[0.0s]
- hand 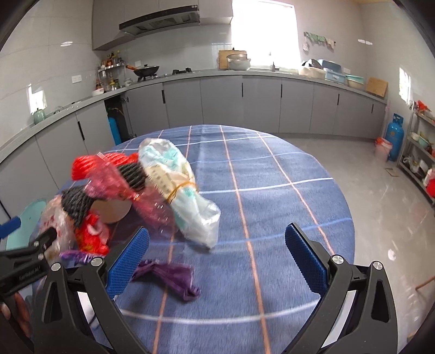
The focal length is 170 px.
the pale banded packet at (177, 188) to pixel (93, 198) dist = 103 millimetres
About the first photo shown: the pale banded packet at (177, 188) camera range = 189 millimetres
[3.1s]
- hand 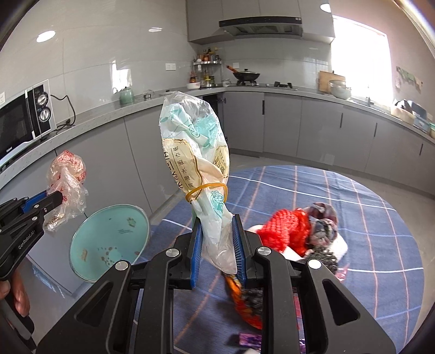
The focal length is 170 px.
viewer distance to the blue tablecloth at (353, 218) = 263 millimetres
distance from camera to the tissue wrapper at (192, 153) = 113 millimetres
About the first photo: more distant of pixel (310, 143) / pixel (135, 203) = pixel (310, 143)
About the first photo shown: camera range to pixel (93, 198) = 156 millimetres
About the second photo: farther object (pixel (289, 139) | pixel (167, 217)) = pixel (289, 139)
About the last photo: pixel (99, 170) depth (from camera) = 660 millimetres
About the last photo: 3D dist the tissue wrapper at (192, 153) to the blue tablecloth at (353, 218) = 363 millimetres
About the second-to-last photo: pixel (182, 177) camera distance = 201 millimetres
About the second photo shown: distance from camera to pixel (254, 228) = 226 millimetres
